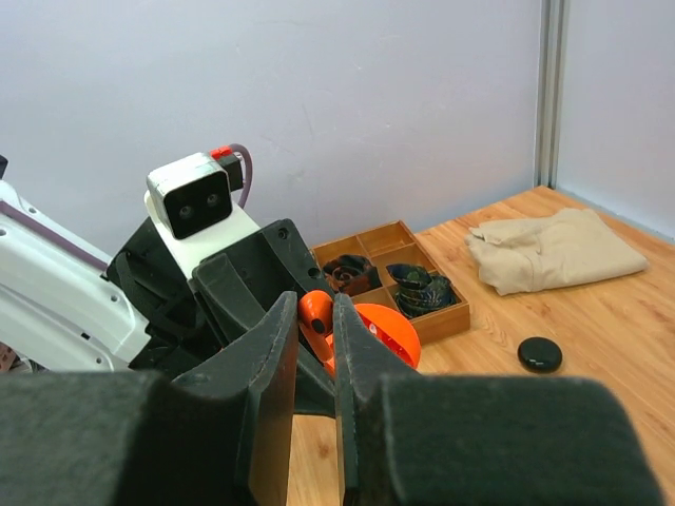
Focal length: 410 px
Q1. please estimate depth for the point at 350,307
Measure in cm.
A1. ~12.7cm

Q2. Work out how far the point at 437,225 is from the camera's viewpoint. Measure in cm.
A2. ~84.1cm

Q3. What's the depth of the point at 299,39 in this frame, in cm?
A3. ~60.6cm

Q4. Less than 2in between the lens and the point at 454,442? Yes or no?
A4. yes

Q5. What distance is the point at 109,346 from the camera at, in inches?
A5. ~13.6in

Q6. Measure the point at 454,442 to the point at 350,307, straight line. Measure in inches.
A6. ~3.8in

